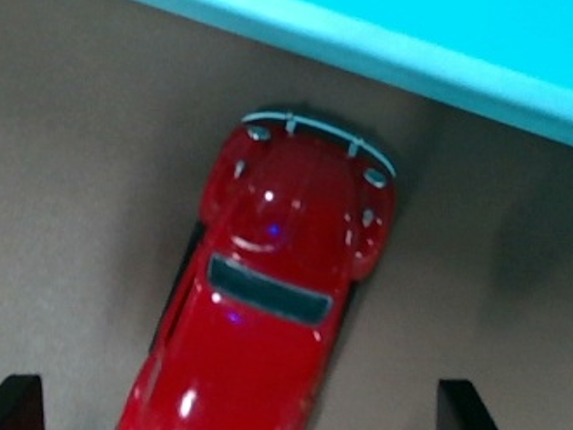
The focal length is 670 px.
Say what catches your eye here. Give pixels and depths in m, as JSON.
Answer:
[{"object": "toy", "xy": [261, 364], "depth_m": 0.162}]

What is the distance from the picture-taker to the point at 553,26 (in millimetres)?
181

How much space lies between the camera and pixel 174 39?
181mm

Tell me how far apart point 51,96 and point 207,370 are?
0.281 ft

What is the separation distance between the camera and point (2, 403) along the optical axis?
13.9 cm

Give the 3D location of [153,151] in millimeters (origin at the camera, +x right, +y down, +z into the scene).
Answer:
(-37, -18, 185)

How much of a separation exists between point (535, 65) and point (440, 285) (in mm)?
67

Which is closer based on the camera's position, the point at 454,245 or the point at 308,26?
the point at 308,26

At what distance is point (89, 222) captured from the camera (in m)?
0.187

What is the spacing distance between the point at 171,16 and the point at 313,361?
3.87 inches

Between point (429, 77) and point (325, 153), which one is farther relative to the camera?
point (325, 153)

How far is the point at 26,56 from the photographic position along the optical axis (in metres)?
0.181

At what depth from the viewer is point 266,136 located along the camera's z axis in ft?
0.557

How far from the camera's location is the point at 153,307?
0.191 meters

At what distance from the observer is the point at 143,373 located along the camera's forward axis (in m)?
0.180

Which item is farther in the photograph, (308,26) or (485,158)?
(485,158)

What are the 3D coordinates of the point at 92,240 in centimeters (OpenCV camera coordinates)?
(-5.4, 0.7, 18.8)
